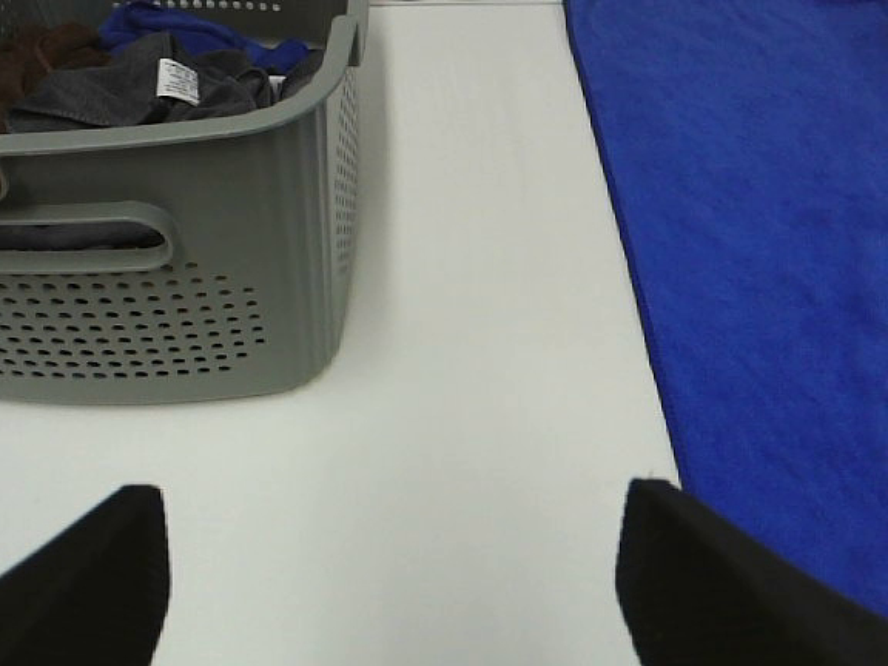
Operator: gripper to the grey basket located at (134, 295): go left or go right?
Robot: Left, judging by the image.
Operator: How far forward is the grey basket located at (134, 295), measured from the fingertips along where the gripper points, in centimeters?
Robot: About 21.5 cm.
